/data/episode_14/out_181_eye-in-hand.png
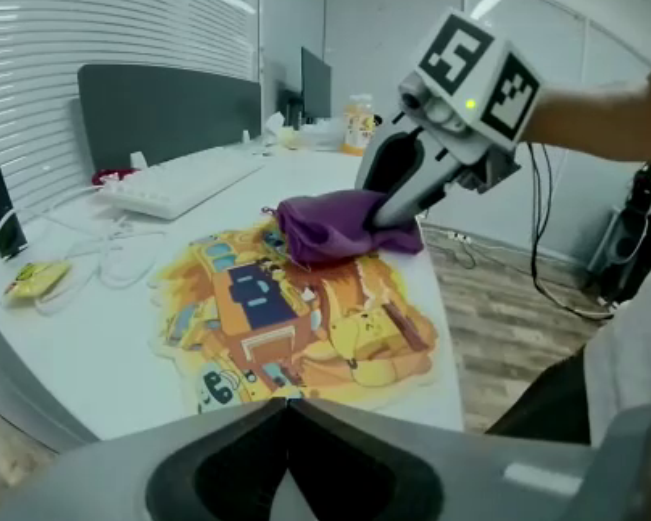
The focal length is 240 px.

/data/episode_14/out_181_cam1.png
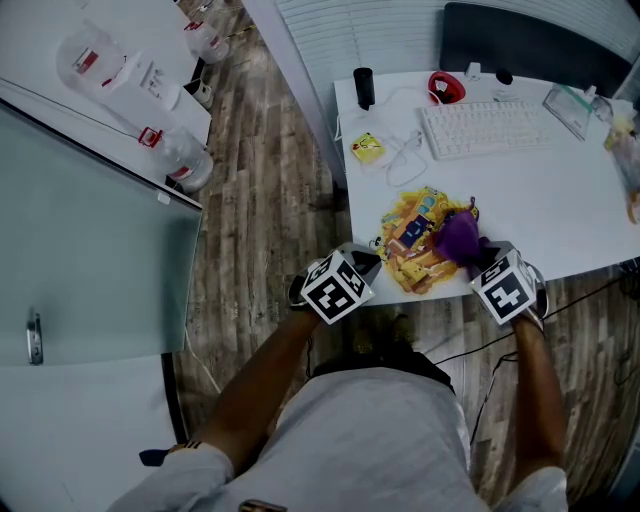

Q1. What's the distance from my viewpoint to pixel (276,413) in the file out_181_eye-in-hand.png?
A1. 0.090 m

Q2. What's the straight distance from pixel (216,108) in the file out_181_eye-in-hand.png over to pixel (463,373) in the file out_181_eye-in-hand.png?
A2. 1.425 m

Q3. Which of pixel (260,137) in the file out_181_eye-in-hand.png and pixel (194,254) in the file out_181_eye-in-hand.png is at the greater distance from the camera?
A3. Pixel (260,137) in the file out_181_eye-in-hand.png

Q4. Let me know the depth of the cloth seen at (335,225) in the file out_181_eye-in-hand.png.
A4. 0.219 m

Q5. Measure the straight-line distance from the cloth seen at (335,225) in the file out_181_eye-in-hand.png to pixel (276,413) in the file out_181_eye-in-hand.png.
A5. 0.164 m

